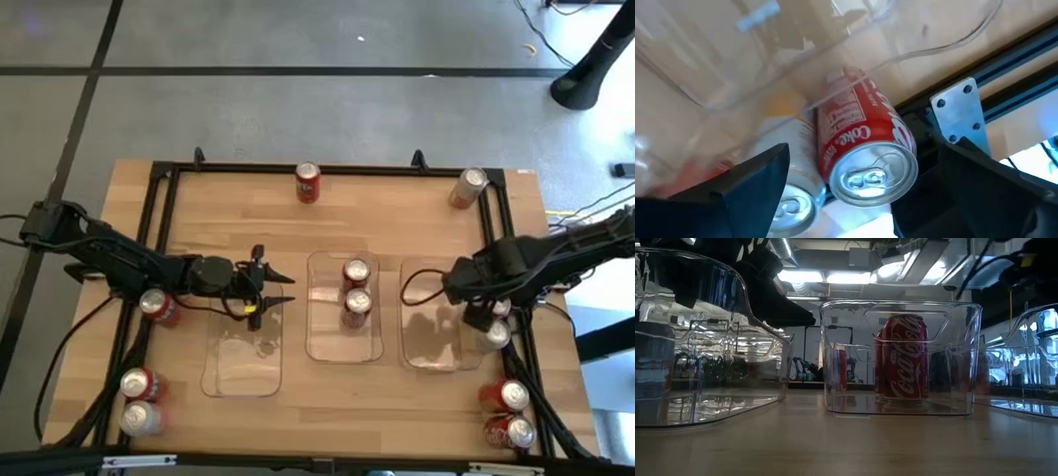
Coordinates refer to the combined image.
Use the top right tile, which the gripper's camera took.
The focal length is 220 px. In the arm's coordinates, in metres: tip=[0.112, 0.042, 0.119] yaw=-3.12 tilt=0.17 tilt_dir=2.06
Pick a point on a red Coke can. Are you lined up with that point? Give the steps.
Red Coke can: pixel (862, 155)
Where the gripper would land: (865, 139)
Offset right in the picture ≈ -0.001 m
Offset up in the picture ≈ -0.010 m
Picture right, in the arm's axes = (cos(yaw), sin(yaw)) = (cos(-3.12), sin(-3.12)) = (-1.000, -0.022)
Picture up, in the arm's axes = (-sin(yaw), cos(yaw)) = (0.022, -1.000)
Move = offset right · picture right + offset up · picture up = -0.001 · (-1.000, -0.022) + (-0.010) · (0.022, -1.000) = (0.001, 0.010) m
Target = tip + move = (0.112, 0.042) + (0.001, 0.010) = (0.113, 0.052) m
Distance to move = √(0.001² + 0.010²) = 0.010 m
Lined up (within 0.02 m)? 0.010 < 0.02, so yes
